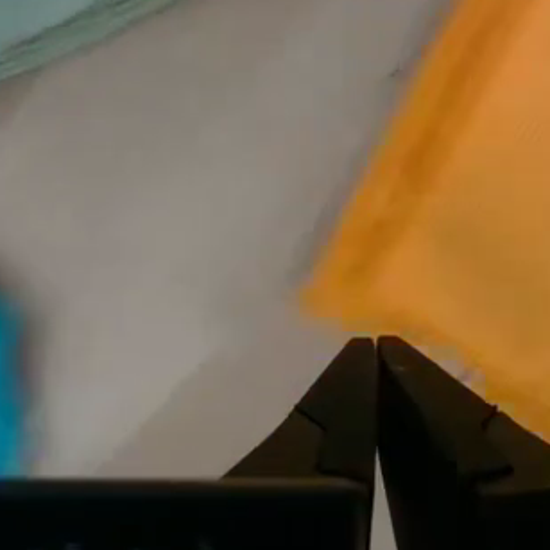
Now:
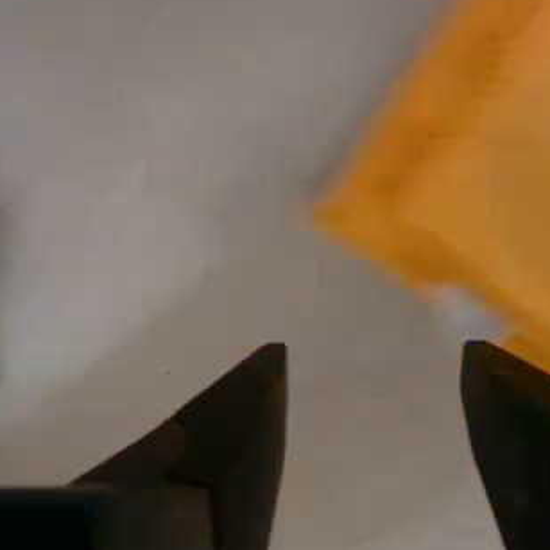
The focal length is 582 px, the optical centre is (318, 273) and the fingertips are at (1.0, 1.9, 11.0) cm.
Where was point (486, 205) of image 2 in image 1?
[440, 276]
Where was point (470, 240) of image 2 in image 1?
[431, 308]
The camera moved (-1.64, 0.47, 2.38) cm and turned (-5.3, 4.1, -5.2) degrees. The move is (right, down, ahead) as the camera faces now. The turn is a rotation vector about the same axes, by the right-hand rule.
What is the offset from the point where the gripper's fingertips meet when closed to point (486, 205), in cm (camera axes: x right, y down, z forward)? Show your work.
Same point in image 1: (440, 276)
Lens distortion: small
Without the rotation = (440, 276) rotated by (5.3, -4.1, 5.2) degrees = (399, 231)
Disparity in x = 399 - 486 = -87 px
Pixels from centre = 399 - 318 = 81 px
Depth = (focal length * move right - pixels from centre * move ahead) / disparity = (582 * (-1.64) - 81 * 2.38) / (-87) = (-954.48 - 192.78) / (-87) = -1147.26 / (-87) = 13.2 cm
Right of the camera = (x - centre x) * depth / focal length = (486 - 318) * 13.2 / 582 = 3.8 cm
Down from the camera = (y - centre y) * depth / focal length = (205 - 273) * 13.2 / 582 = -1.5 cm
Offset = (right, down, depth) - fingertips = (3.8, -1.5, 13.2) - (1.0, 1.9, 11.0) = (2.8, -3.4, 2.2) cm
Between the fingers? no
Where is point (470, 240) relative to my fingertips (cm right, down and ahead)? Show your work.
Same point in image 1: (431, 308)
Lens distortion: small
Without the rotation = (431, 308) rotated by (5.3, -4.1, 5.2) degrees = (387, 262)
Disparity in x = 387 - 470 = -83 px
Pixels from centre = 387 - 318 = 69 px
Depth = (focal length * move right - pixels from centre * move ahead) / disparity = (582 * (-1.64) - 69 * 2.38) / (-83) = (-954.48 - 164.22) / (-83) = -1118.7 / (-83) = 13.5 cm
Right of the camera = (x - centre x) * depth / focal length = (470 - 318) * 13.5 / 582 = 3.5 cm
Down from the camera = (y - centre y) * depth / focal length = (240 - 273) * 13.5 / 582 = -0.8 cm
Offset = (right, down, depth) - fingertips = (3.5, -0.8, 13.5) - (1.0, 1.9, 11.0) = (2.5, -2.7, 2.5) cm
Between the fingers? no
